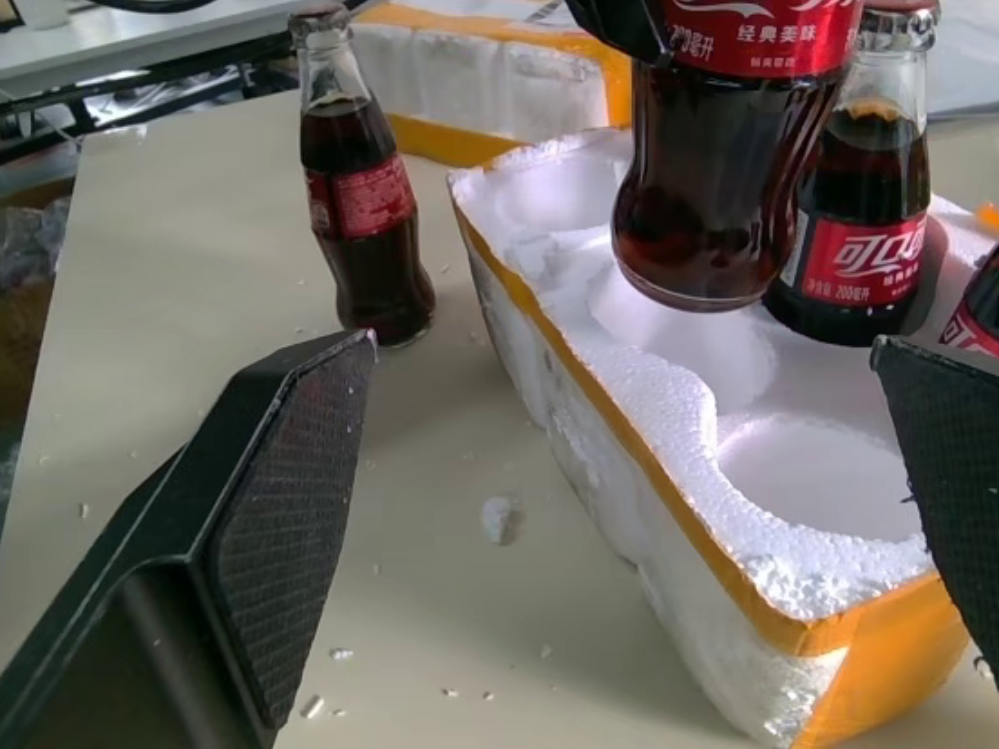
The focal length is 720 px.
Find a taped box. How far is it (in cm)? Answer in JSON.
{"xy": [704, 436], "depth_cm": 20.3}
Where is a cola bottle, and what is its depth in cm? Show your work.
Location: (364, 210)
Edge pixels: (312, 12), (395, 343)
Size in the image = sqrt((395 - 312)**2 + (343 - 12)**2) = 341 px
Real size ~ 16.6 cm
Depth = focal length * real size / size in the image = 720 * 16.6 / 341 = 35.0 cm
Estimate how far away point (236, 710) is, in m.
0.065
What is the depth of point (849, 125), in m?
0.239
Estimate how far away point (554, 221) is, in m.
0.334
